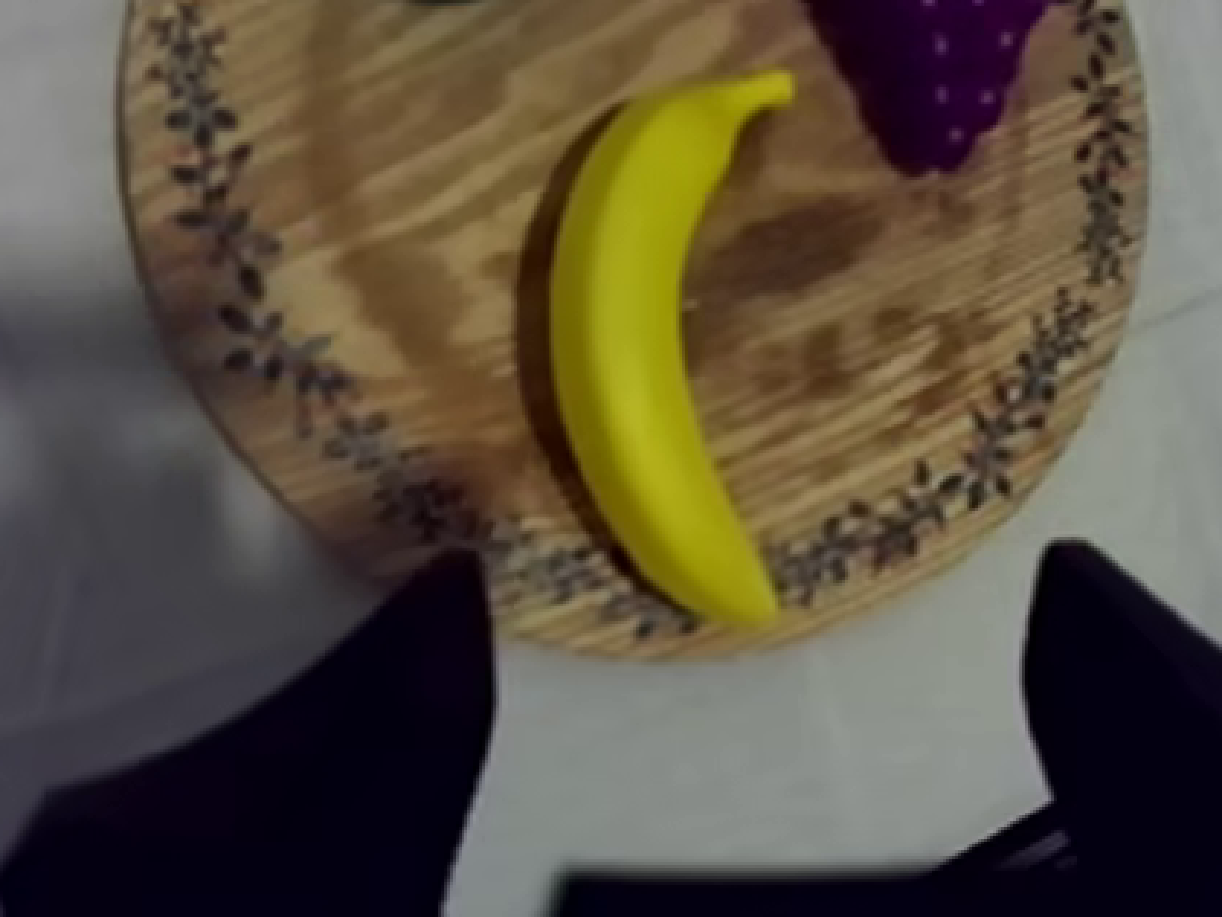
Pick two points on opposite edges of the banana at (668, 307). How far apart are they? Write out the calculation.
Real span ≈ 13.2 cm
Edge pixels: (659, 587), (676, 92)
Span in pixels = sqrt((676 - 659)^2 + (587 - 92)^2) = 495 px
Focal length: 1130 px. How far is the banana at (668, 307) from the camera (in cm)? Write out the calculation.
Distance = focal length * real span / span in pixels = 1130 * 13.2 / 495 = 30.1 cm
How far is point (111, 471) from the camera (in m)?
0.27
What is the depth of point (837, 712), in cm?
34.6
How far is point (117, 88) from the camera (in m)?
0.26
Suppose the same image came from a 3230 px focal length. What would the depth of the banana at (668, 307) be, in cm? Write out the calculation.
Distance = focal length * real span / span in pixels = 3230 * 13.2 / 495 = 86.1 cm
